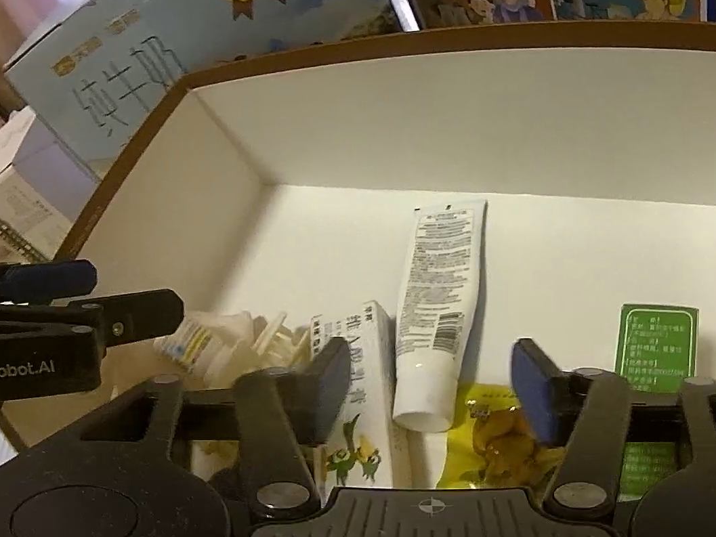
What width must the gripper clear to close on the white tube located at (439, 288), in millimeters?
39 millimeters.
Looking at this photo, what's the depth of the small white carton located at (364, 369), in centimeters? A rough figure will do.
24 centimeters.
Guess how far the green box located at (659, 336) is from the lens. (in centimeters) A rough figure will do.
17 centimeters.
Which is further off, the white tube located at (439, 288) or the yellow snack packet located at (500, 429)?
The white tube.
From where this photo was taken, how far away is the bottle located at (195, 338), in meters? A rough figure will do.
0.25 meters.
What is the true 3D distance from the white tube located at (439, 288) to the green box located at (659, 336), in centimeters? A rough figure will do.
13 centimeters.
